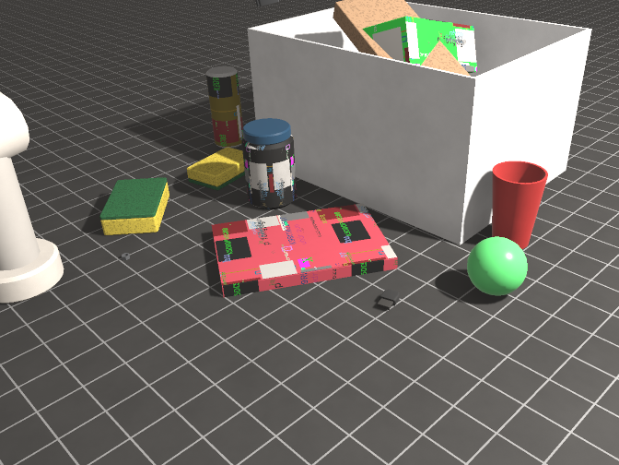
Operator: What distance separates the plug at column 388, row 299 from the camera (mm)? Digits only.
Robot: 704
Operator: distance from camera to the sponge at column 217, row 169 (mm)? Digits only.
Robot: 981
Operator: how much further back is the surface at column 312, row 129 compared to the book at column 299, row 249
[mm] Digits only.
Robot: 144
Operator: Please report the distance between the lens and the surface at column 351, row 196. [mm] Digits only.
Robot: 925
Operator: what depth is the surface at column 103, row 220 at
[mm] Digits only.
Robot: 856
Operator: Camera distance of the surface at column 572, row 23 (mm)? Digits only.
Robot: 1823
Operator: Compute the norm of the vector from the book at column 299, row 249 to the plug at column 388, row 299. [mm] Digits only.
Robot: 141
